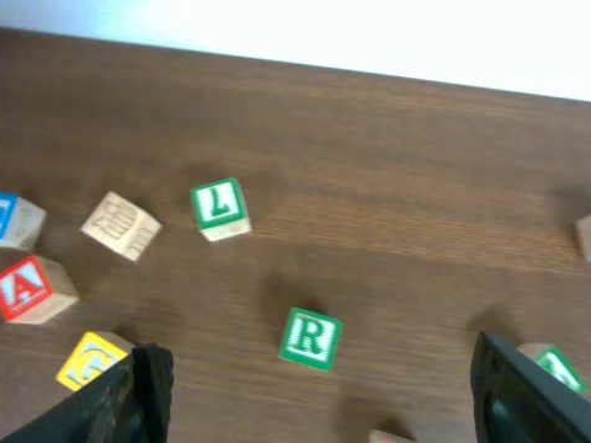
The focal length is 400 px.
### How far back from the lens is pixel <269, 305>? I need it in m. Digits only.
0.272

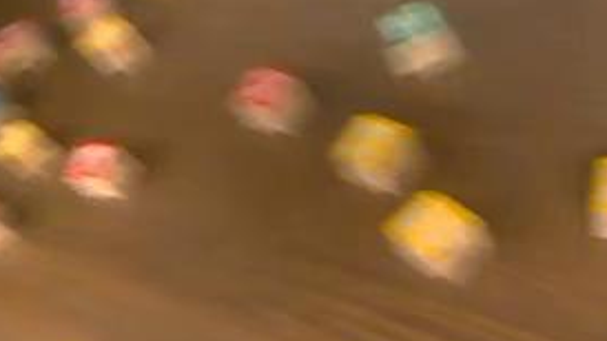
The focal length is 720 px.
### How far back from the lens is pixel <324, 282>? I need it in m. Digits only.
0.436

